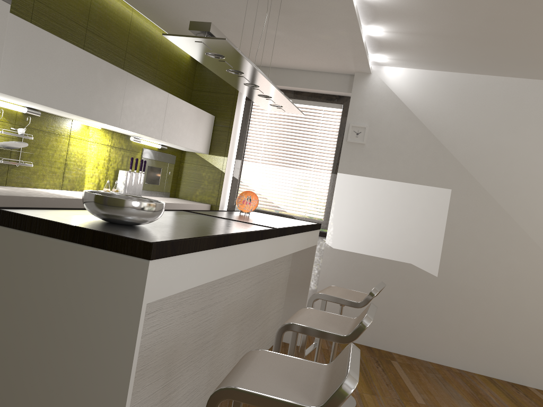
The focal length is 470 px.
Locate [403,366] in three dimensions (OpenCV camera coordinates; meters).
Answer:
(1.18, 1.46, 4.21)

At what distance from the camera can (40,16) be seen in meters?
3.14

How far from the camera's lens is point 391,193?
460 cm

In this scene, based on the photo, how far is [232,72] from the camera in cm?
273

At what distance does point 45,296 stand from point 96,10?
9.27 ft

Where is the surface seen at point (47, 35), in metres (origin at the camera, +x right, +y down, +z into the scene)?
(-1.33, -1.00, 2.80)

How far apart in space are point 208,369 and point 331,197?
2729 millimetres

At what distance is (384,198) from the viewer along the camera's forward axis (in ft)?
15.2

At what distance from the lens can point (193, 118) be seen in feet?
15.6

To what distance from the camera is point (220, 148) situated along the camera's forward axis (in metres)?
5.23

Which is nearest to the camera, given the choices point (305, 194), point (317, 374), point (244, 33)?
point (317, 374)

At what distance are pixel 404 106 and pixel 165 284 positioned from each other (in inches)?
143

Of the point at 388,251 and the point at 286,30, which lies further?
the point at 388,251

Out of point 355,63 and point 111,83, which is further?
point 355,63

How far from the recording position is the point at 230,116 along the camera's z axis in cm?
520

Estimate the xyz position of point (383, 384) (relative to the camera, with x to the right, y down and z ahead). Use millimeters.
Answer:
(876, 1421, 3691)

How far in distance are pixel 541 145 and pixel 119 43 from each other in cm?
382

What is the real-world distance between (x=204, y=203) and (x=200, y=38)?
3.18 m

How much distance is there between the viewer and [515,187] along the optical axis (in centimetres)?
430

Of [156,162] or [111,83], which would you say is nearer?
[111,83]

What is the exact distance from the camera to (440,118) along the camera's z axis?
4491mm

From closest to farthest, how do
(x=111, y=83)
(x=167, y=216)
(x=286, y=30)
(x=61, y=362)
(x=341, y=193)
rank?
1. (x=61, y=362)
2. (x=167, y=216)
3. (x=111, y=83)
4. (x=286, y=30)
5. (x=341, y=193)

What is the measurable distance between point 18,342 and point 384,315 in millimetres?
3651
